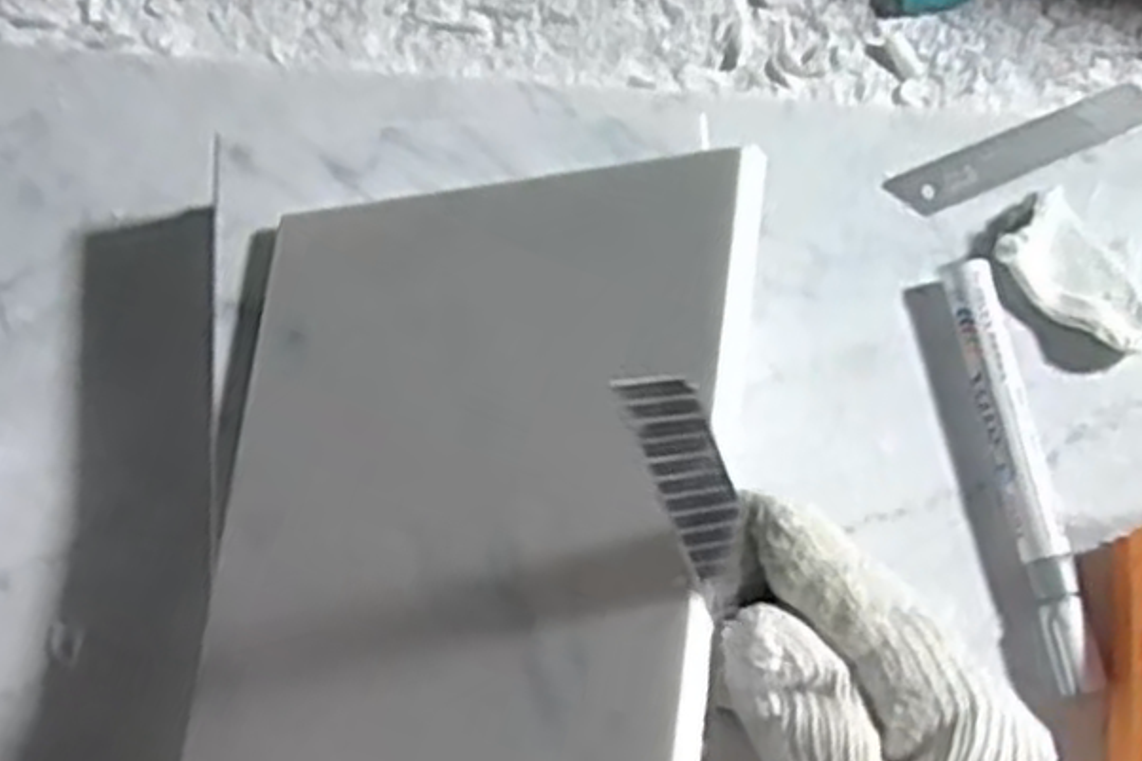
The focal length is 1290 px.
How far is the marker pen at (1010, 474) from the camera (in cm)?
42.1
